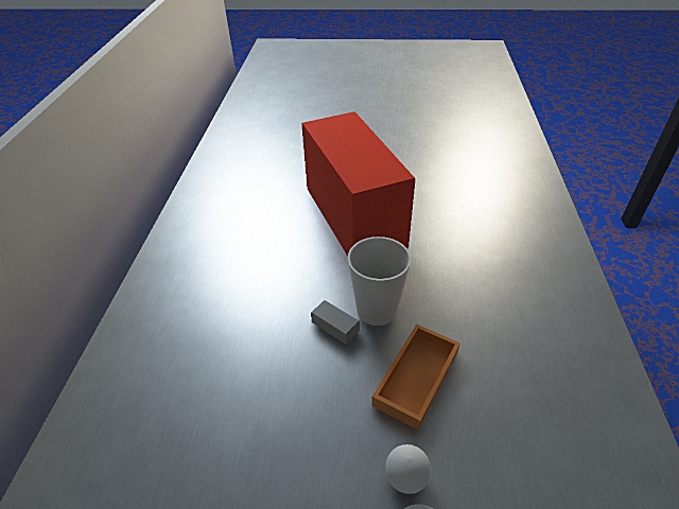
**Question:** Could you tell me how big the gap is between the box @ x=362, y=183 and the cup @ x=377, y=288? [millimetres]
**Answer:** 60 millimetres

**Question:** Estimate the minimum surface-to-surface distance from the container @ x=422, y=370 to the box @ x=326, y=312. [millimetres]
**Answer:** 72 millimetres

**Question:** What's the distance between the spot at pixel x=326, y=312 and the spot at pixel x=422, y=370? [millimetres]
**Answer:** 159 millimetres

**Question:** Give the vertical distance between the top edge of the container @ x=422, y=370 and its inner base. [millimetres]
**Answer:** 18 millimetres

